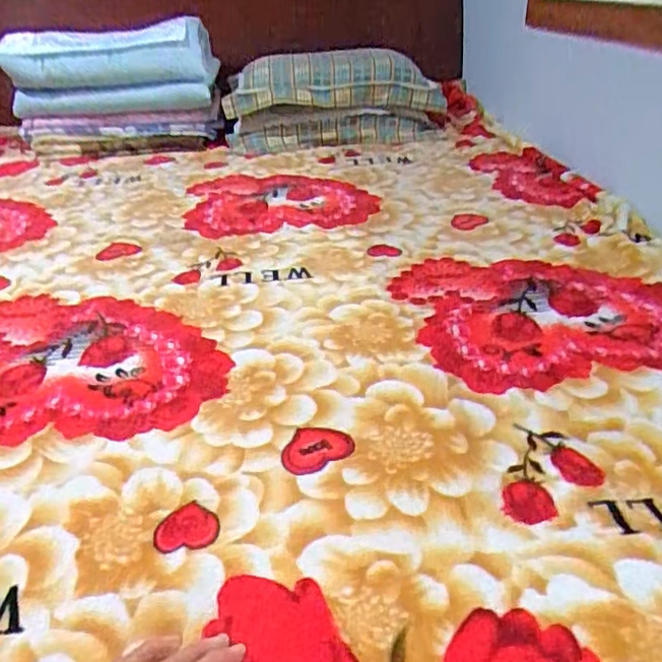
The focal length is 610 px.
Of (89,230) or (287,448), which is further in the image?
(89,230)

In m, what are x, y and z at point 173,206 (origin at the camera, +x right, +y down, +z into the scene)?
(-0.316, -0.249, 1.219)

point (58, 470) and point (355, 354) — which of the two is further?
point (355, 354)

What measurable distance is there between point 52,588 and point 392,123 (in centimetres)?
120.4

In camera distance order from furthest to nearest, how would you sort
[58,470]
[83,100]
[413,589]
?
[83,100], [58,470], [413,589]

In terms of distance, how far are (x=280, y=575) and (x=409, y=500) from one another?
133 millimetres

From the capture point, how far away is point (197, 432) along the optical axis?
0.63m

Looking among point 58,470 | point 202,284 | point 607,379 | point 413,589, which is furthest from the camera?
point 202,284

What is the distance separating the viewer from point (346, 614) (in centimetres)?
43.7

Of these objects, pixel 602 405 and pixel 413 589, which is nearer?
pixel 413 589

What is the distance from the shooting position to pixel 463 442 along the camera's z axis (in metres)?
0.60

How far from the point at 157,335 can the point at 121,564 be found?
1.208 ft

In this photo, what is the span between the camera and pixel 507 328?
30.00 inches

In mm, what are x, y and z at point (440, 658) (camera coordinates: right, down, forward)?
(73, 219, 407)

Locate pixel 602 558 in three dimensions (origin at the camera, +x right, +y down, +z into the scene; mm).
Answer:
(209, 175, 469)

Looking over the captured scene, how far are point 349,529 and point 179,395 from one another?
0.917ft

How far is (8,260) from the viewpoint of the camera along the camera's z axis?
104.2cm

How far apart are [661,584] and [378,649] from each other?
0.697 feet

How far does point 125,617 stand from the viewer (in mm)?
457

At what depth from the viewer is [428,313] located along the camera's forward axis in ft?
2.68

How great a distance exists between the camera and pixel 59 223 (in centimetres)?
115.7

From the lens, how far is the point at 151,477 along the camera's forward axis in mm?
580

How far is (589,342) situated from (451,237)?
0.34 meters
